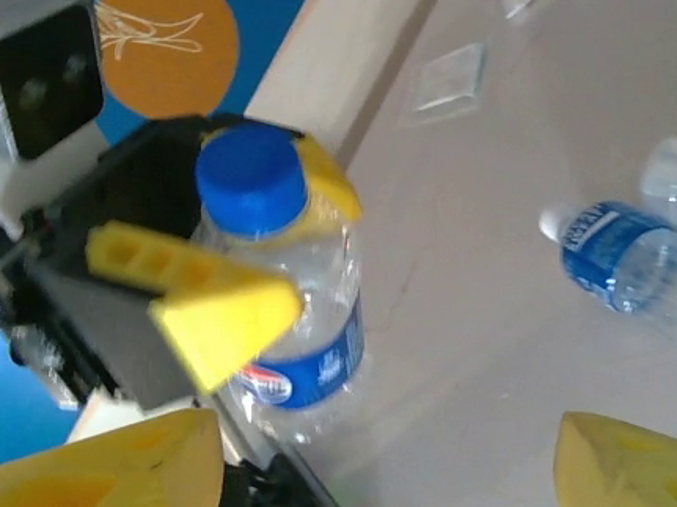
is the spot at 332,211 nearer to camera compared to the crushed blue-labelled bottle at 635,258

Yes

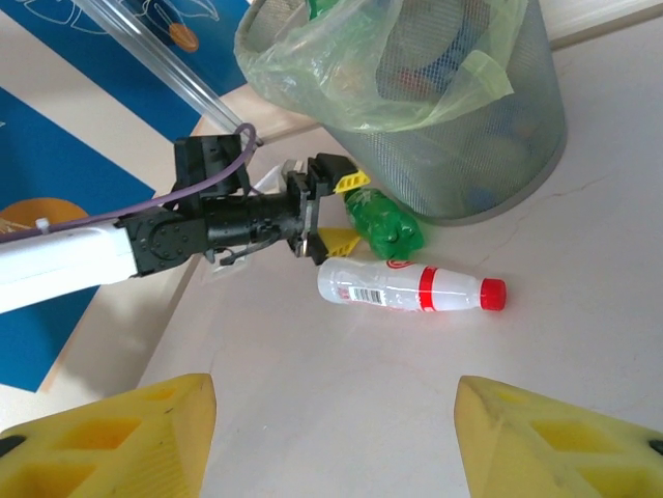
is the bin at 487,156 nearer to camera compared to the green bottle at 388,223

Yes

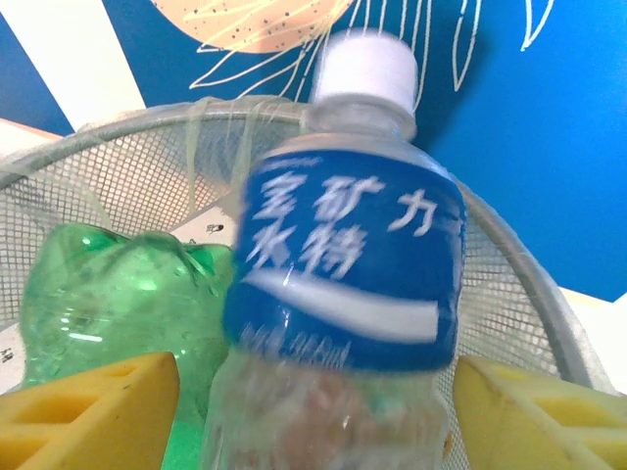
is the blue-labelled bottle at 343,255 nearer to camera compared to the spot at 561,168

Yes

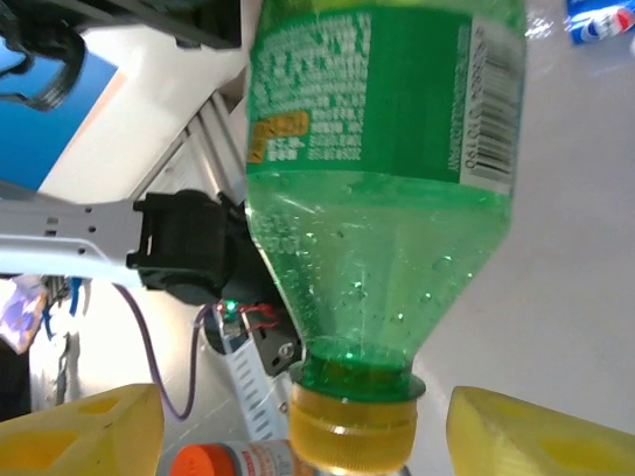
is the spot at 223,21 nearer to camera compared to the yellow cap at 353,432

No

